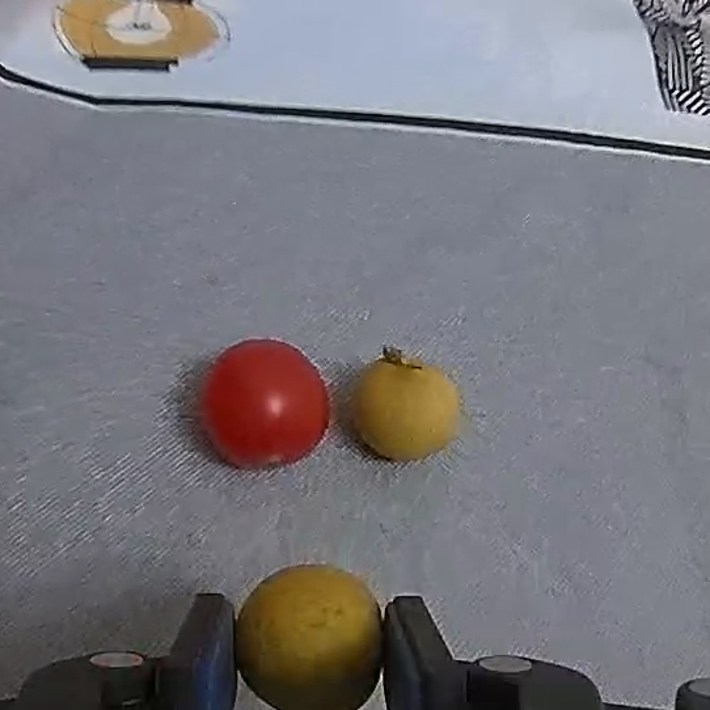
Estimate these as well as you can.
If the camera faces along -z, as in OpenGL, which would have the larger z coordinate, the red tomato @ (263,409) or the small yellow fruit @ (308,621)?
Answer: the small yellow fruit
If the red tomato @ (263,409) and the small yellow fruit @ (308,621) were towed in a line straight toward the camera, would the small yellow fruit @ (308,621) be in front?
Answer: yes
